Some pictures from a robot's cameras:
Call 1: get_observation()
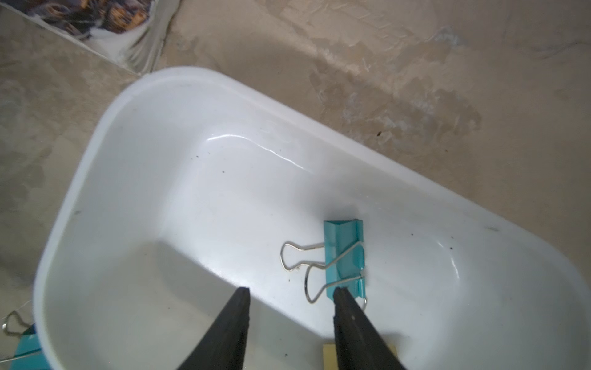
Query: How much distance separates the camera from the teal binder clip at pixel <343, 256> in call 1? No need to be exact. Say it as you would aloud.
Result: one hundred forty-five millimetres
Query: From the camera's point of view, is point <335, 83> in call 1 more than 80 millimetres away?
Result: yes
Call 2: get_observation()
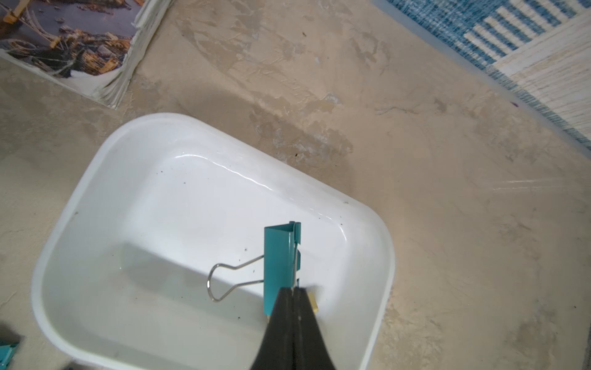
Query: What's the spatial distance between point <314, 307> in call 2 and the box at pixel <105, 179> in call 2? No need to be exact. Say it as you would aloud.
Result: two hundred fifteen millimetres
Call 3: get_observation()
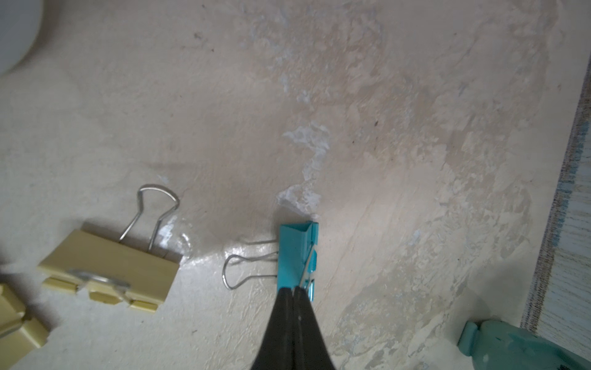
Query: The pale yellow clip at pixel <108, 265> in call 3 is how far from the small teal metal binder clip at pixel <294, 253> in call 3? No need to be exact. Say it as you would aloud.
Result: ninety-five millimetres
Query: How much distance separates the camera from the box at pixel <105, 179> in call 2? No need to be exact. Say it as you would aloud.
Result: one hundred fifty-one millimetres
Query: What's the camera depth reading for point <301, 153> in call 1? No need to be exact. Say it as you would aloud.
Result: one hundred fifty-seven millimetres
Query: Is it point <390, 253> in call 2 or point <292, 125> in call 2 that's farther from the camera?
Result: point <292, 125> in call 2
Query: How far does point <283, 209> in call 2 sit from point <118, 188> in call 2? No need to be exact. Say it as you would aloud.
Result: one hundred forty-seven millimetres
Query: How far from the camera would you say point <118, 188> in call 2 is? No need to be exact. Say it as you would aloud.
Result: one hundred sixty-eight millimetres
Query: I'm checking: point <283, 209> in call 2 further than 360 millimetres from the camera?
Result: no
